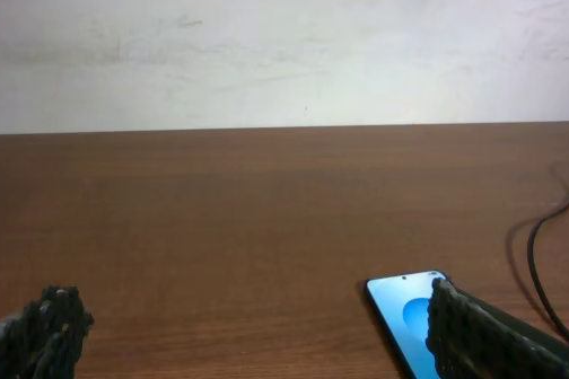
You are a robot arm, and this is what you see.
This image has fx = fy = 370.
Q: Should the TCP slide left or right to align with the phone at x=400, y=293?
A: Right for the phone at x=400, y=293.
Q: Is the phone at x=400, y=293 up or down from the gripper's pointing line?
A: Move the gripper down.
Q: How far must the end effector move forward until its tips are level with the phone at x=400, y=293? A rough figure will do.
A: The phone at x=400, y=293 is 0.16 metres ahead.
